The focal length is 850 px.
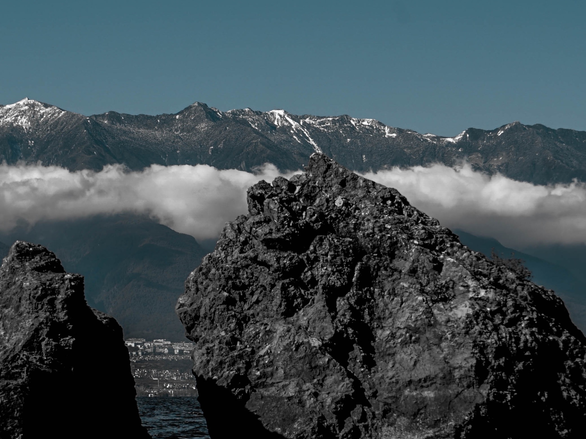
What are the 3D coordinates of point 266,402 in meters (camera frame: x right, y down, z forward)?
(-0.63, 4.35, 20.29)

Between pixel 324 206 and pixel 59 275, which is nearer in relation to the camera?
pixel 59 275

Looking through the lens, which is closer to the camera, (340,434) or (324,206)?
(340,434)

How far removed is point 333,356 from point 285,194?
5.78m

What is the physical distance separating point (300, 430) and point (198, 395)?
279 cm

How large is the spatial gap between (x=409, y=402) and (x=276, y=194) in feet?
24.8

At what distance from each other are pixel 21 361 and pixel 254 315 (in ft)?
21.8

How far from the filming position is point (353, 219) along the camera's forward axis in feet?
77.1

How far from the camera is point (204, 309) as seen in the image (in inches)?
883

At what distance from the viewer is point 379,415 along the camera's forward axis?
1957cm

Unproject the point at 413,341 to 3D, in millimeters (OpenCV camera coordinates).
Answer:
(2778, 2866, 20485)

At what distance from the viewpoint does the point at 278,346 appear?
21.0 meters

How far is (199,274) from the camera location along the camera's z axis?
76.0 ft

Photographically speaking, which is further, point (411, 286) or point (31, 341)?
point (411, 286)

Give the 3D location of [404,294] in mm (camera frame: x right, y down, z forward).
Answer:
(2710, 1864, 21637)

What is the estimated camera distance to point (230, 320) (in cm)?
2186

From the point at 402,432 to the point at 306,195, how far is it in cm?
812

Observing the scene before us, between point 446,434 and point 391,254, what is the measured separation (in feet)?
17.9

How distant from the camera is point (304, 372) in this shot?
66.8 feet

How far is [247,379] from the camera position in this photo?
20.7 metres

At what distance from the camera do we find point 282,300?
21997mm
